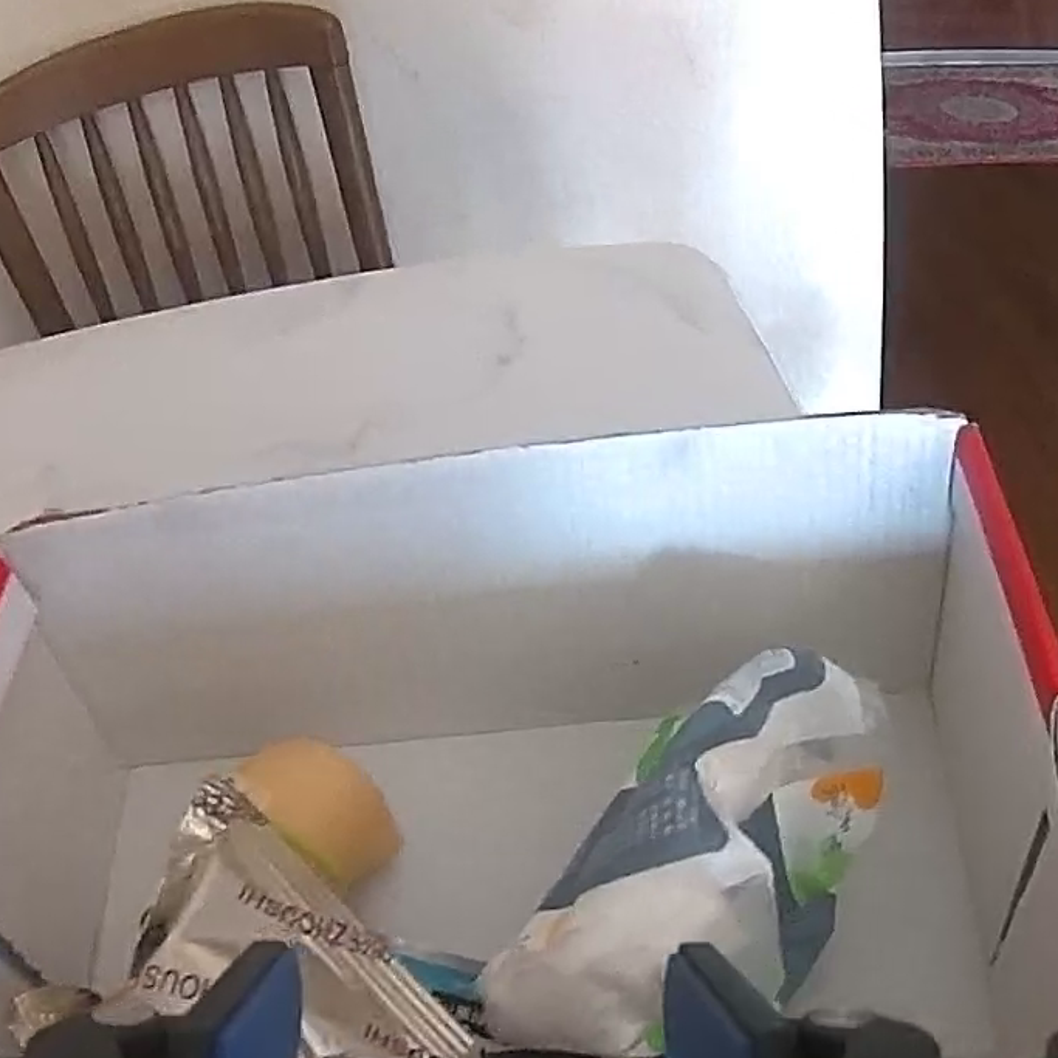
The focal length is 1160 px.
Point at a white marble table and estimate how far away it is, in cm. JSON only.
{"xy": [202, 414], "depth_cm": 53.2}
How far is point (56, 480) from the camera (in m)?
0.52
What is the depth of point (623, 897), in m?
0.24
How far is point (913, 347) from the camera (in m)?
1.71
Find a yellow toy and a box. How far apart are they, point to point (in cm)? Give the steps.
Yellow toy: at (336, 826), depth: about 31.2 cm
Box: at (1055, 778), depth: about 21.8 cm
Difference in the image plane: about 15.9 cm
Depth difference = 31.2 - 21.8 = 9.4 cm
Distance = sqrt(difference in the image plane^2 + depth difference^2) = sqrt(15.9^2 + 9.4^2) = 18.5 cm
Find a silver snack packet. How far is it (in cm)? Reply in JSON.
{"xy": [312, 910], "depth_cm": 28.1}
